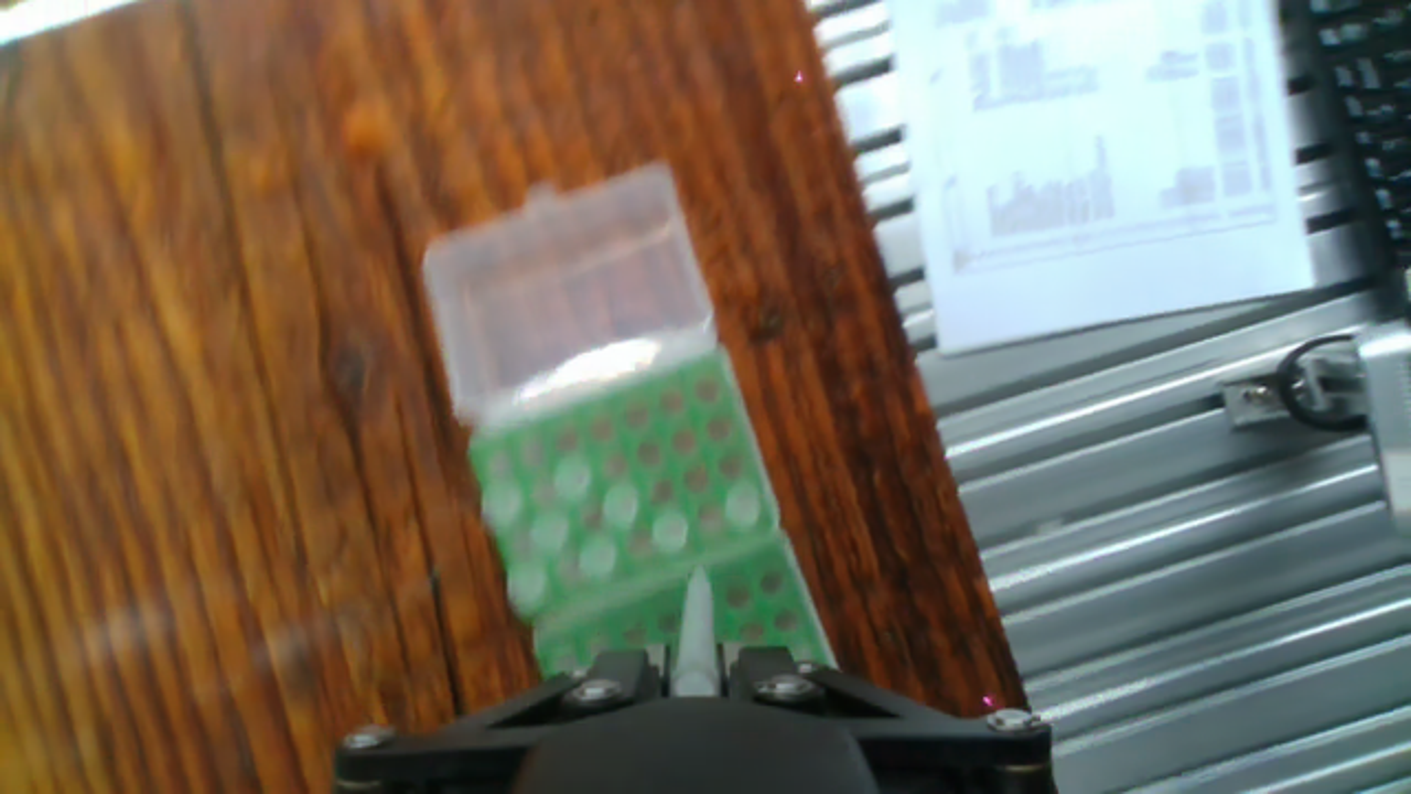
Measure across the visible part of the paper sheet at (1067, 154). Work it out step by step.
Actual span ≈ 20.9 cm
Edge pixels: (914, 177), (1287, 122)
Span in pixels = √((1287 − 914)² + (177 − 122)²) = 377 px
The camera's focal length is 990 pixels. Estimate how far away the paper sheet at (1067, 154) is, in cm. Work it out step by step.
Depth = focal length × actual span ÷ span in pixels = 990 × 20.9 ÷ 377 = 54.9 cm
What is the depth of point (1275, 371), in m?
0.562
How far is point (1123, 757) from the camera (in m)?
0.570
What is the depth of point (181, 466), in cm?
58.4
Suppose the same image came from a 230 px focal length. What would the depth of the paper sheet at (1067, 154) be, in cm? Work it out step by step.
Depth = focal length × actual span ÷ span in pixels = 230 × 20.9 ÷ 377 = 12.8 cm
